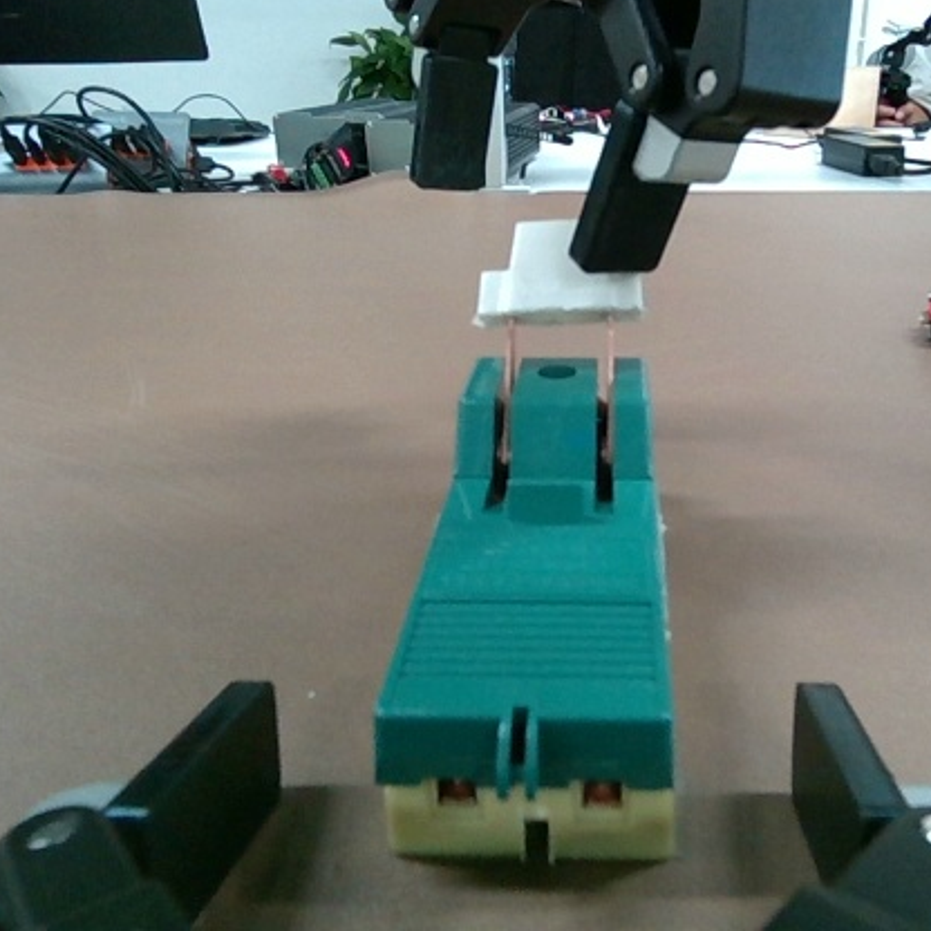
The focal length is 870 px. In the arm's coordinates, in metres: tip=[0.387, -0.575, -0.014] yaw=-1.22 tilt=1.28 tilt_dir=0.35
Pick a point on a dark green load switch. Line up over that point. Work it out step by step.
Dark green load switch: at (531, 629)
Going straight down, the gripper lands at: (536, 731)
Offset right in the image ≈ 0.001 m
Offset up in the image ≈ -0.015 m, ignoring height (the point only appears above the landing spot because of the viewpoint)
Image right, in the arm's axes = (cos(yaw), sin(yaw)) = (cos(-1.22), sin(-1.22)) = (0.344, -0.939)
Image up, in the arm's axes = (-sin(yaw), cos(yaw)) = (0.939, 0.344)
Move = offset right × image right + offset up × image up = 0.001 × (0.344, -0.939) + (-0.015) × (0.939, 0.344) = (-0.014, -0.006) m
New position = tip + move = (0.387, -0.575) + (-0.014, -0.006) = (0.373, -0.581) m
Length of the move = √((-0.014)² + (-0.006)²) = 0.015 m
Lined up before moving (within 0.02 m)? 0.015 < 0.02, so yes
